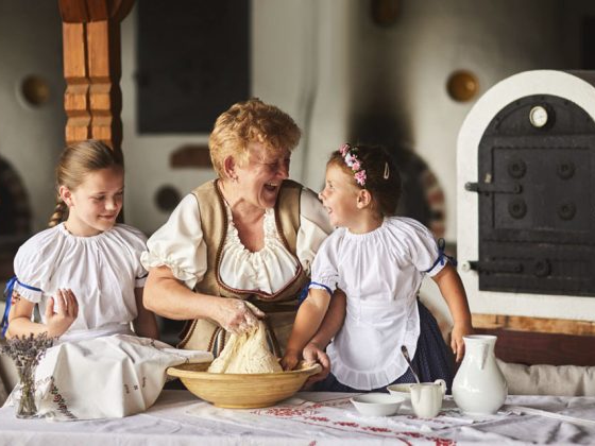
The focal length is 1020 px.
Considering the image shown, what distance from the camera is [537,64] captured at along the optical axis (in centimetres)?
786

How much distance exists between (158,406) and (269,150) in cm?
79

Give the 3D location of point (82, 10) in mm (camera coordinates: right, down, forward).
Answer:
(-875, -867, 4130)

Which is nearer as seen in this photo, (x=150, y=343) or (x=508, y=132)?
(x=150, y=343)

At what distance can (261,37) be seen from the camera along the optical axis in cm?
877

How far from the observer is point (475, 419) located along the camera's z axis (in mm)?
2423

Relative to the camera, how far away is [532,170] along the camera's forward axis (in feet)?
15.8

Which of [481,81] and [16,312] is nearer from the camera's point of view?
[16,312]

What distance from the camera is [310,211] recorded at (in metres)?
3.07

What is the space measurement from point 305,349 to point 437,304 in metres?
4.91

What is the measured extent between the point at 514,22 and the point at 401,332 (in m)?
5.49

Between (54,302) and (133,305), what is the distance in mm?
373

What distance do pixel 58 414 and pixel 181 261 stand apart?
61 cm

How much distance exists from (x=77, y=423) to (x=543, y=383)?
190 centimetres

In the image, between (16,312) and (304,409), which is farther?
(16,312)

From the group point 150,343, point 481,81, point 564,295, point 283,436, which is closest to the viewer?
point 283,436

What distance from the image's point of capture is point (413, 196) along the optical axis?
823 cm

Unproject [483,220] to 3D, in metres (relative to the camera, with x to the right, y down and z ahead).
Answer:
(0.91, -0.01, 4.98)

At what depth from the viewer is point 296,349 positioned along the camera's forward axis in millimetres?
2846

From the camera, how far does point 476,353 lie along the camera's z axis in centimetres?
247

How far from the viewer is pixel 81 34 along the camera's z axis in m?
4.18

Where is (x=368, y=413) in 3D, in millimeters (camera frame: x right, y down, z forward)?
(172, 465, 2472)

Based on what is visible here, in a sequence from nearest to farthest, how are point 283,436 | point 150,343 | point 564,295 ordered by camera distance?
point 283,436, point 150,343, point 564,295
